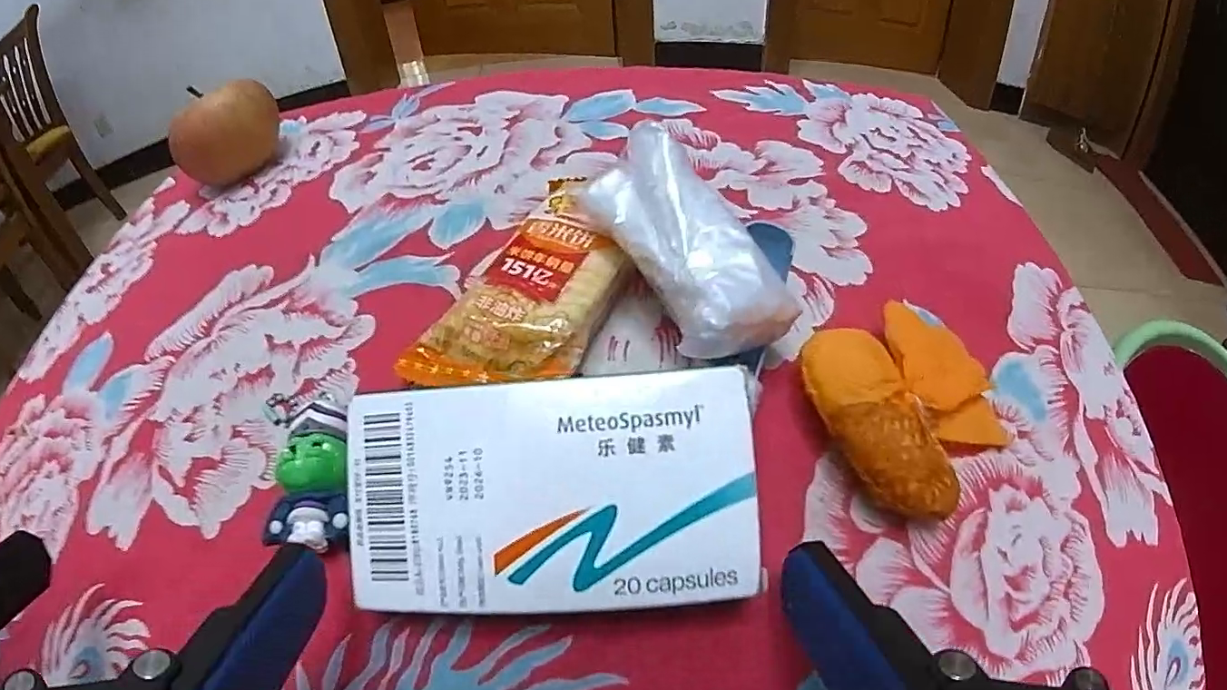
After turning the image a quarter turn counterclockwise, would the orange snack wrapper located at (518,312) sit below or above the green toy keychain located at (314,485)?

Above

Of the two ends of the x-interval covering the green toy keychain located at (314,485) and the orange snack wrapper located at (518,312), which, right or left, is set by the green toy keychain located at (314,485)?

Left

